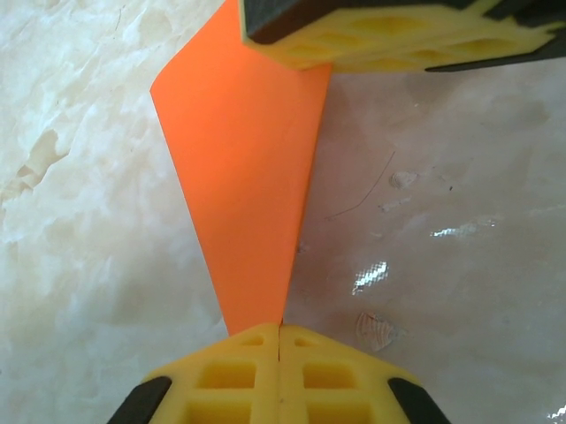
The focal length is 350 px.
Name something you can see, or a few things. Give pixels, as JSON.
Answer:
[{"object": "sheet", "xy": [248, 177]}]

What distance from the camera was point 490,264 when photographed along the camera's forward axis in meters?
0.116

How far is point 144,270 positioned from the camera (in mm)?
170

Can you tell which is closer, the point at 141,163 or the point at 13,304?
the point at 141,163

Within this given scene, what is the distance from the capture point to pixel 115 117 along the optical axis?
0.191m

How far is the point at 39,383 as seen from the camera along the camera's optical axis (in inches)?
7.34

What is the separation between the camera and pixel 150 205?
173mm

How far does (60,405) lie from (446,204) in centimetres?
20.9

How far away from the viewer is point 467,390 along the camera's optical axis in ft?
0.371

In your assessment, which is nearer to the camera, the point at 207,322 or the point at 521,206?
the point at 521,206

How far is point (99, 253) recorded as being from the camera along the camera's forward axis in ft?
0.598

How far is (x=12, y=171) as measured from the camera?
0.716ft

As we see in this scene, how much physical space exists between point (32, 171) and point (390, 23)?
0.227m

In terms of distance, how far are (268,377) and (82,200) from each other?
0.561ft

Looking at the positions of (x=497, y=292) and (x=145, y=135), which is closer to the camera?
(x=497, y=292)

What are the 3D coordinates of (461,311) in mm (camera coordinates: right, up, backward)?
(62, -33, -117)

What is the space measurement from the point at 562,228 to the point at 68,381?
0.745 feet

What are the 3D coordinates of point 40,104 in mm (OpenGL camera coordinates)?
(-150, 70, -217)
